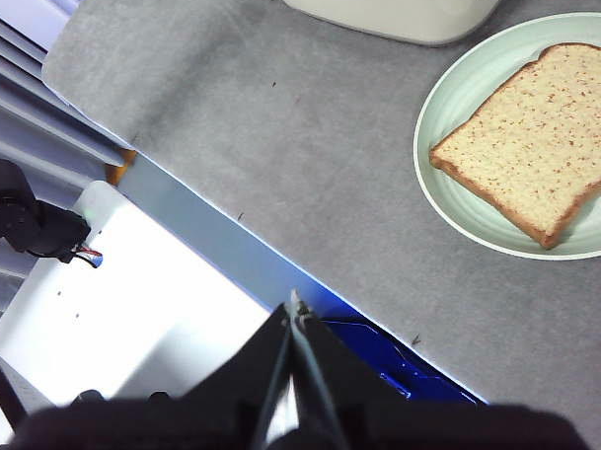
Q: how do i move the hand so it points straight at the bread @ (531, 132), left/right and up/down
Use inches.
A: right 7.1 / up 0.7
Q: To center the gripper on the plate @ (463, 83), go left or right?
A: right
Q: Tell me the distance from the viewpoint to the bread @ (531, 132). Use inches. Number only.
A: 13.2
Q: What up/down adjustment of the end effector, in its own frame, centers it on the plate @ (463, 83)? Use inches.
A: up 2.0
Q: From the camera, how far is the plate @ (463, 83)? Use inches. Number only.
A: 14.9
